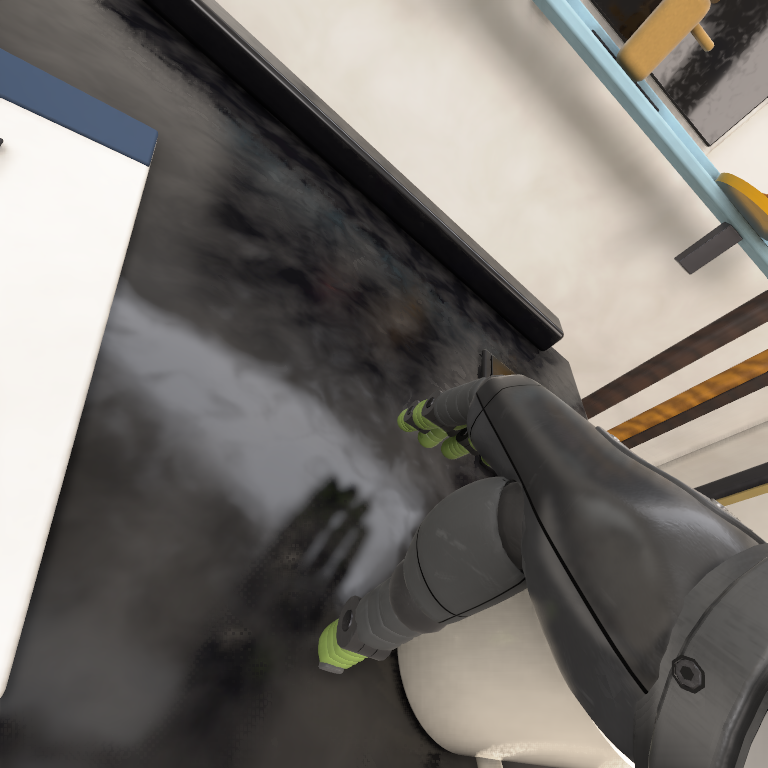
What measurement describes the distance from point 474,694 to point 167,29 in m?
0.746

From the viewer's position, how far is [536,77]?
1.451m

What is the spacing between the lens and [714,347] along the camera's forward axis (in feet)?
2.538

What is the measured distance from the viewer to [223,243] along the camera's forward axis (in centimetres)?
29.2

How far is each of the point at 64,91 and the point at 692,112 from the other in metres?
1.900

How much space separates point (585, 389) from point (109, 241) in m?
2.458

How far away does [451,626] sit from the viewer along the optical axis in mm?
162

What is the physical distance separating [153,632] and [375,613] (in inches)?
3.46

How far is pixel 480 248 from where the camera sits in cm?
60.2

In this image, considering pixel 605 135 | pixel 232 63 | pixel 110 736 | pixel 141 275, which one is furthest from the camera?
pixel 605 135

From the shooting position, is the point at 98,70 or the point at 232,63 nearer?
the point at 98,70

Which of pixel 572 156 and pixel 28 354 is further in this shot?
pixel 572 156

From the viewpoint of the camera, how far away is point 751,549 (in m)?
0.059

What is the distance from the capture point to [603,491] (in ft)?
0.240

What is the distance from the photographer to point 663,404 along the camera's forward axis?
1.045m

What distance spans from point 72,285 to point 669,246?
2203mm

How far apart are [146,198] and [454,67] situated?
1753mm

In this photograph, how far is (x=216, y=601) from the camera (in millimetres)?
154

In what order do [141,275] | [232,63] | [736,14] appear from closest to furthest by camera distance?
1. [141,275]
2. [232,63]
3. [736,14]

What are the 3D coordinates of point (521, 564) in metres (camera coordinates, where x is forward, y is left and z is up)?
(0.088, -0.034, -0.044)

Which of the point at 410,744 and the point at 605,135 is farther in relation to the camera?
the point at 605,135

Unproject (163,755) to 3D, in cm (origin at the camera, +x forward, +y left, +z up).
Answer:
(12.1, 7.4, -12.5)

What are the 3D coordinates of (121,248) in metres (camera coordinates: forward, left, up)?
(0.219, 0.160, 0.082)
